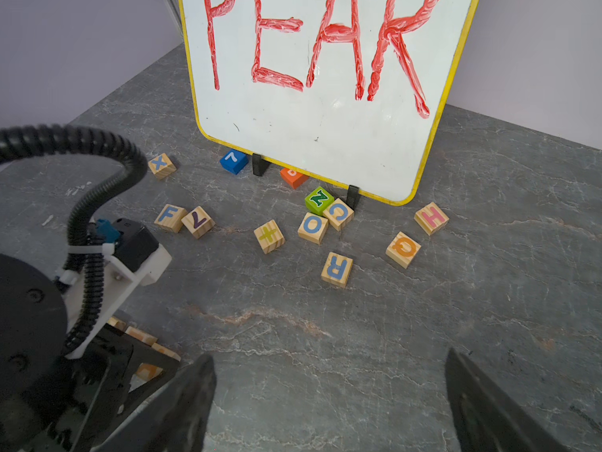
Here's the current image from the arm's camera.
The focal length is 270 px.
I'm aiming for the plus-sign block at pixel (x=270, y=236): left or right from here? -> left
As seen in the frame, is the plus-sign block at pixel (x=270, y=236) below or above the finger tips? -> above
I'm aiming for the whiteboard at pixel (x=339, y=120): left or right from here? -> right
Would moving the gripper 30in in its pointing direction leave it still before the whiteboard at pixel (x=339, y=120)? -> no
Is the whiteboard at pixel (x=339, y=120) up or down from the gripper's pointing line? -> up
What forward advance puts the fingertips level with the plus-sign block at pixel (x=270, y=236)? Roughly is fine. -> about 23cm
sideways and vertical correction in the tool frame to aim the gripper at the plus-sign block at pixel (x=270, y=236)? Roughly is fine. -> left by 8cm, down by 8cm
